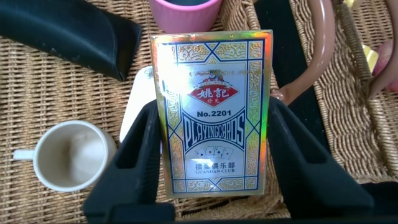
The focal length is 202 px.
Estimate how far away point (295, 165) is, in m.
0.083
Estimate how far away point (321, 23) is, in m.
0.132
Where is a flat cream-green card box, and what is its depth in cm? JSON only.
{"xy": [211, 62], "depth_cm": 10.3}
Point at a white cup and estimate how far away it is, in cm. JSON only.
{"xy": [66, 154], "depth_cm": 18.7}
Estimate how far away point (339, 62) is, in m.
0.221
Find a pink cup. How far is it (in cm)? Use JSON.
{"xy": [183, 12], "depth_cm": 19.6}
